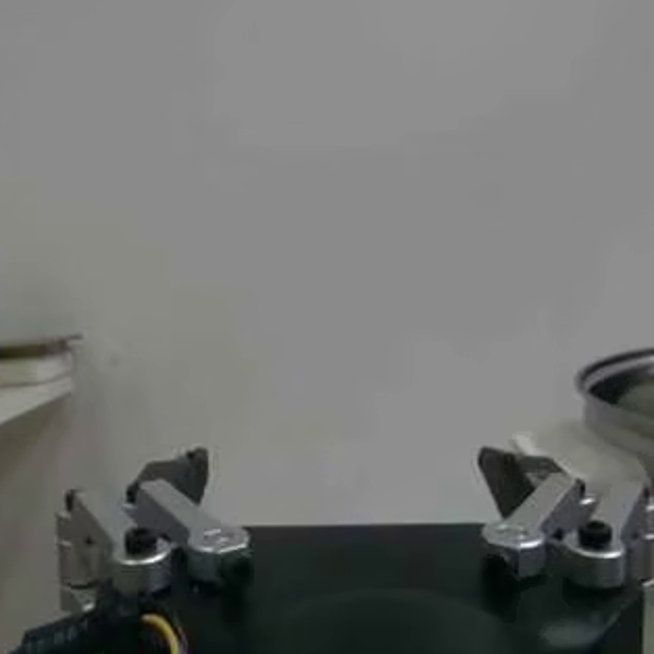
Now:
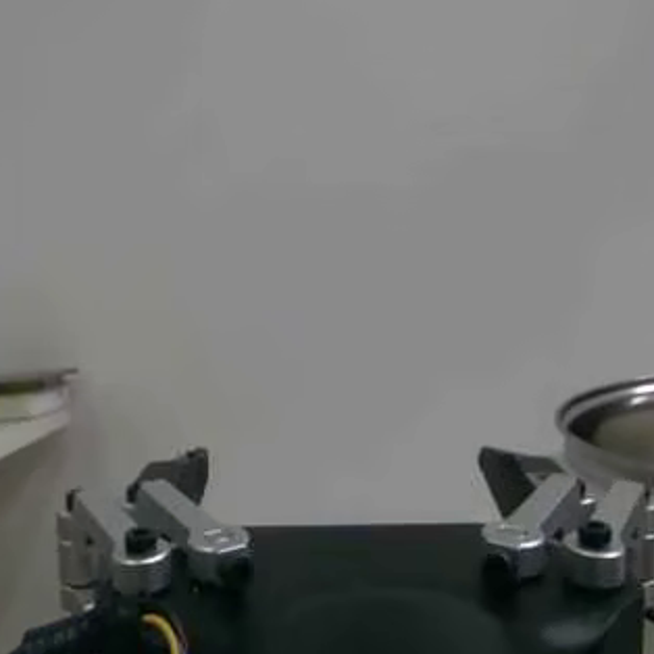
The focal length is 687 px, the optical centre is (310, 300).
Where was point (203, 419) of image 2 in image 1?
[210, 391]
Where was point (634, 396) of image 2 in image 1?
out of view
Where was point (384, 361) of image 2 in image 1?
[394, 330]
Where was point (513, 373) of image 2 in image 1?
[526, 344]
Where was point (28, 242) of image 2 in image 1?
[32, 206]
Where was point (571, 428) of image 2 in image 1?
[594, 392]
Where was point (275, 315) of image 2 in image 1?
[284, 282]
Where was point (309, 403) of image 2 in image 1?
[317, 372]
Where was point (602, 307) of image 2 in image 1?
[620, 277]
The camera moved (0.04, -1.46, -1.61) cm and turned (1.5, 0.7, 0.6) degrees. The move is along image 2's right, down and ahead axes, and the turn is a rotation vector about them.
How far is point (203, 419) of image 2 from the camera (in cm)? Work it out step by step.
In image 1: (210, 391)
Lens distortion: small
With the camera's turn undone = (210, 391) rotated by (-1.5, -0.7, -0.6) degrees = (202, 411)
Disparity in y = 411 - 419 = -8 px, too small to triangulate
Estimated depth ≈ 72.8 cm
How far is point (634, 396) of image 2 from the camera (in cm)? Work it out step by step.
In image 1: out of view, so can't triangulate
Estimated depth ≈ 47.4 cm
